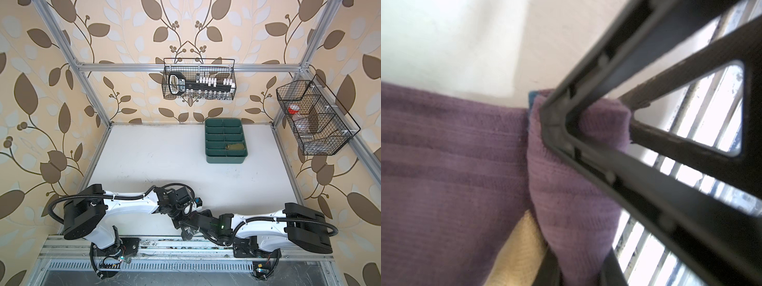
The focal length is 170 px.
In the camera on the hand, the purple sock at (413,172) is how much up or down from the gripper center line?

0.042 m up

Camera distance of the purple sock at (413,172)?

0.075 m

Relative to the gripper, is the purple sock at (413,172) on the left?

yes

